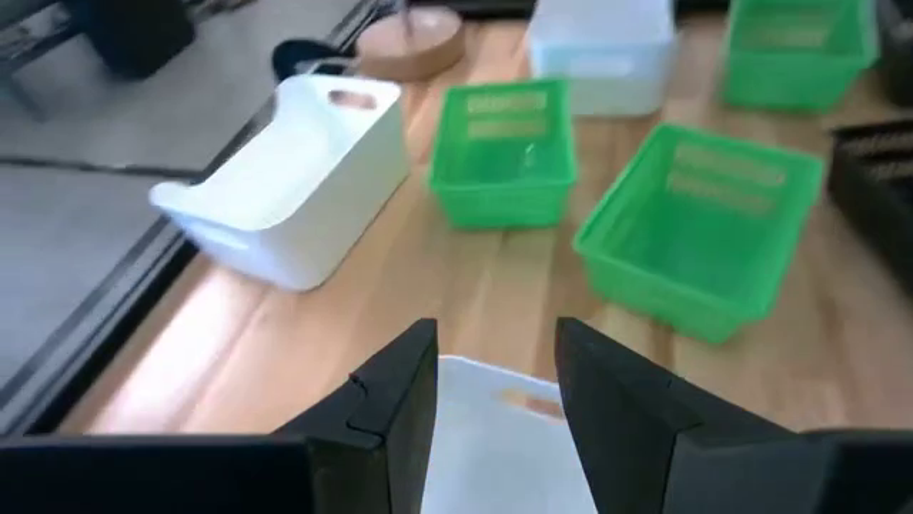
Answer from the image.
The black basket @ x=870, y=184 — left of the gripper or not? No.
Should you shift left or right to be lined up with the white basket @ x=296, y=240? To line up with the white basket @ x=296, y=240, the gripper must shift left.
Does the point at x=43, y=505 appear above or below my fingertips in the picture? In the picture, the point at x=43, y=505 is below the fingertips.
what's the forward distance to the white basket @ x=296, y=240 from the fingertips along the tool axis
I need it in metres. The forward offset of the white basket @ x=296, y=240 from the gripper's fingertips along the tool axis is 0.224 m.
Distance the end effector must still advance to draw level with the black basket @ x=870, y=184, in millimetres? Only counting the approach direction, the black basket @ x=870, y=184 is forward of the fingertip plane by 218 mm.
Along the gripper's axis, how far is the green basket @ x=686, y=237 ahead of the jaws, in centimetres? The green basket @ x=686, y=237 lies ahead of the gripper tips, along the gripper axis, by 24.5 cm.
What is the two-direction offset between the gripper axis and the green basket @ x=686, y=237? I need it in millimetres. The sideways and vertical offset from the gripper's axis to the green basket @ x=686, y=237 is 165 mm to the right and 49 mm down.
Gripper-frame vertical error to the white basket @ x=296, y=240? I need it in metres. The up/down offset of the white basket @ x=296, y=240 from the tool axis, in the tool frame, is 0.045 m down.
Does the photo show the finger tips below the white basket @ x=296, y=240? Yes.
